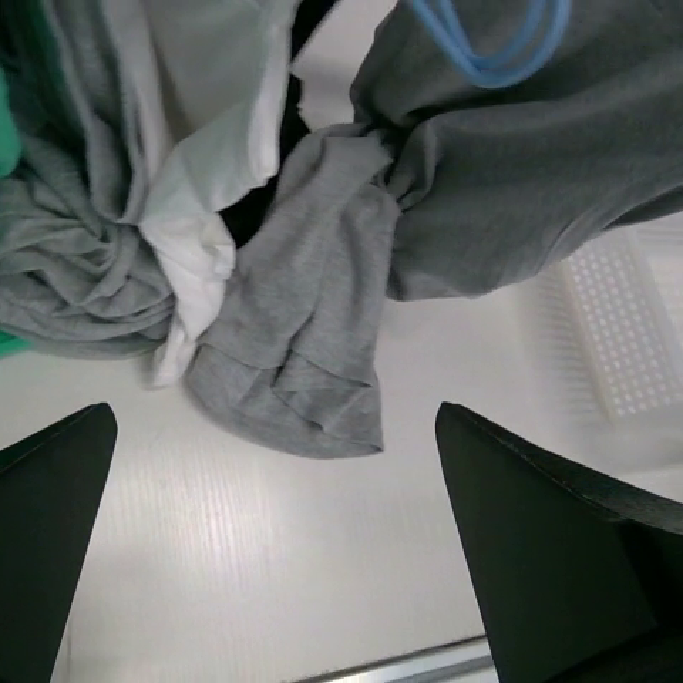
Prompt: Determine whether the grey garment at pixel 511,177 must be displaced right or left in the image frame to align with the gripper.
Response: left

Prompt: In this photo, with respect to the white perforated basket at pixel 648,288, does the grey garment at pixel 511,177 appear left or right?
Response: left

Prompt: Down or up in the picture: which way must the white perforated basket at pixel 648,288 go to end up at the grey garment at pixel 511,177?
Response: up

